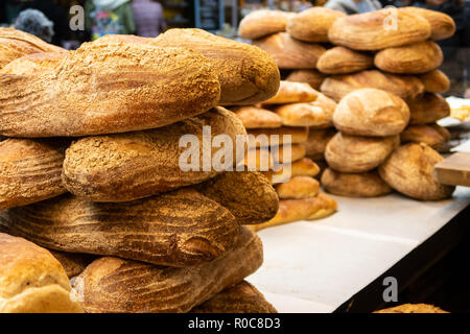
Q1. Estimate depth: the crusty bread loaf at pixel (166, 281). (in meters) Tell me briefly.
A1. The crusty bread loaf at pixel (166, 281) has a depth from the camera of 1.48 meters.

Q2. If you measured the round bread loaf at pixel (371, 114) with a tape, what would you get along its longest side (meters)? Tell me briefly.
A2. Taking its longest dimension, the round bread loaf at pixel (371, 114) measures about 0.21 meters.

